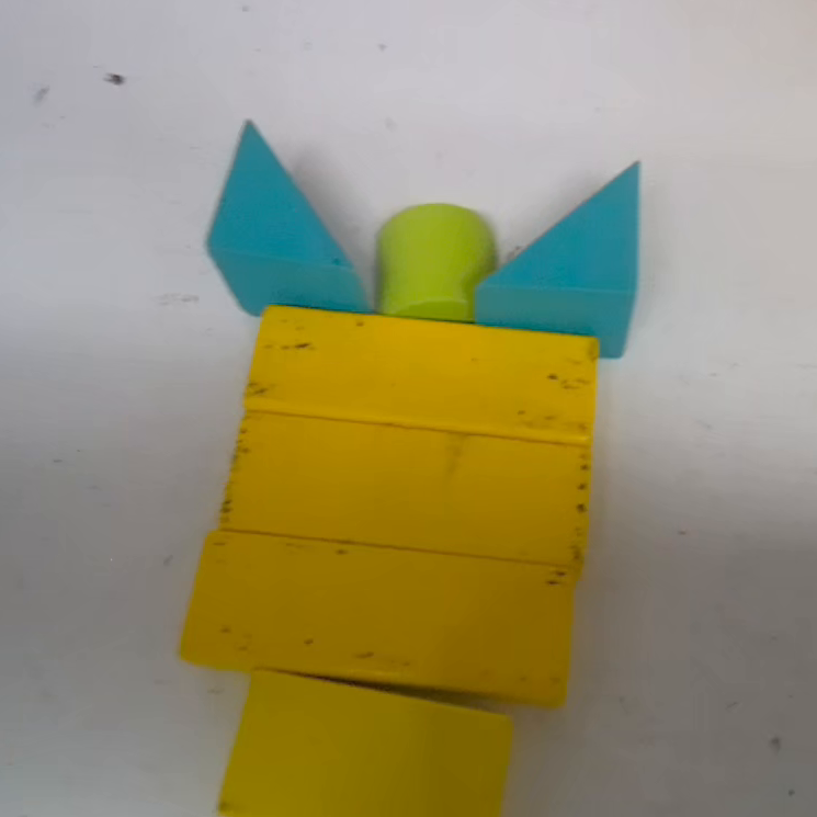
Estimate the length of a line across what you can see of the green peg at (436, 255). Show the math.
True size ≈ 3.2 cm
Opposite edges: (435, 319), (438, 204)
Apparent size = √((438 − 435)² + (319 − 204)²) = 115 px
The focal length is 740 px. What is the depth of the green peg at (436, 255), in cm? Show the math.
Depth = focal length × true size ÷ apparent size = 740 × 3.2 ÷ 115 = 20.6 cm
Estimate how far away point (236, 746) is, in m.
0.162
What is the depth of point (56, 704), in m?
0.180
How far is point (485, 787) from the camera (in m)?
0.159
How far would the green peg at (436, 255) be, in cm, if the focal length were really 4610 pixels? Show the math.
Depth = focal length × true size ÷ apparent size = 4610 × 3.2 ÷ 115 = 128.3 cm
